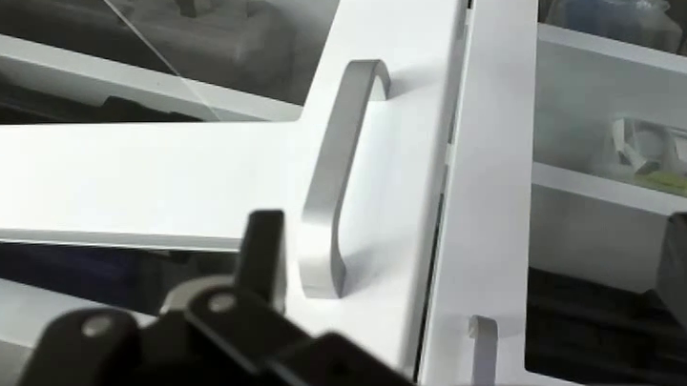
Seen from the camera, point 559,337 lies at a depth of 671 millimeters.
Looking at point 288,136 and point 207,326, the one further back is point 288,136.
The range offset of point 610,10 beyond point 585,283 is 175 millimeters.
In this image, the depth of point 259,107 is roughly 636 millimeters.
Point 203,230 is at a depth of 277 millimeters.
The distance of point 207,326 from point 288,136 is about 199 millimeters.
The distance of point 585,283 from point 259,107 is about 368 millimeters.
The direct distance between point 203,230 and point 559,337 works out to 488 millimeters.
